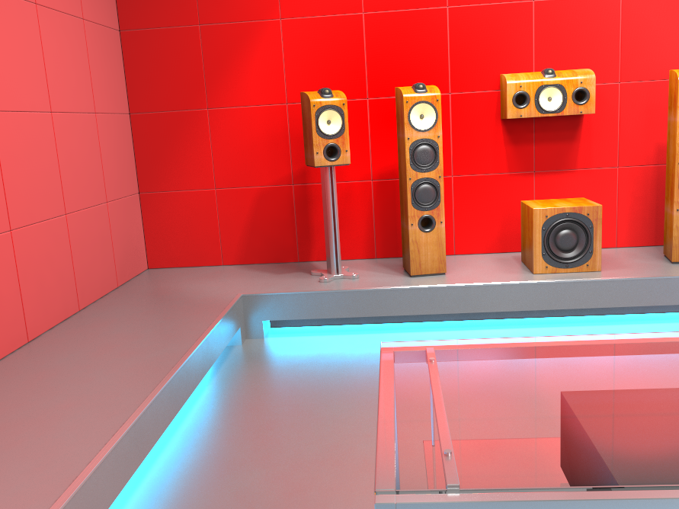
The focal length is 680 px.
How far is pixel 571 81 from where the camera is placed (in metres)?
3.81

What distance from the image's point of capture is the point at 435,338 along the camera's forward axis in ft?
11.4

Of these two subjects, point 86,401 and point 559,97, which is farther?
point 559,97

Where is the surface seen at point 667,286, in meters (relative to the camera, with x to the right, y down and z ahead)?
(1.67, 0.16, 3.44)

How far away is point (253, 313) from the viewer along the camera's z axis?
3.63m

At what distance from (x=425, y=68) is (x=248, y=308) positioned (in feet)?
5.89

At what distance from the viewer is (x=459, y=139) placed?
13.6ft

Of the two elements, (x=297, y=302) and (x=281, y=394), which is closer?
(x=281, y=394)

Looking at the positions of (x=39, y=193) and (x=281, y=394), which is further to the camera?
(x=39, y=193)

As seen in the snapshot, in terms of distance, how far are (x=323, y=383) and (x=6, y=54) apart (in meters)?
1.98

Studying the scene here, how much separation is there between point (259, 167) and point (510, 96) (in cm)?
158

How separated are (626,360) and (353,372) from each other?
199 cm

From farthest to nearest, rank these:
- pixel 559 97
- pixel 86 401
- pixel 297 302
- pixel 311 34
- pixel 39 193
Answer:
pixel 311 34
pixel 559 97
pixel 297 302
pixel 39 193
pixel 86 401

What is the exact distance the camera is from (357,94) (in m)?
4.13

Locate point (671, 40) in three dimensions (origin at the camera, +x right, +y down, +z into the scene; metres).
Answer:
(1.94, -1.25, 3.94)

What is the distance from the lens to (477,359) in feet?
3.96

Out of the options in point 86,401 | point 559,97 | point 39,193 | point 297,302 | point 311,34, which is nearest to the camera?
point 86,401

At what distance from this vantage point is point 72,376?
2527 mm

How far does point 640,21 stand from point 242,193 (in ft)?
8.49

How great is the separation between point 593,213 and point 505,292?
2.09ft

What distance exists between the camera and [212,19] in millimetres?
4110

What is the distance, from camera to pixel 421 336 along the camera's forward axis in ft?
11.6

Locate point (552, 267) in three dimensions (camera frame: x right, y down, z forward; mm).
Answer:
(1148, 72, 3639)
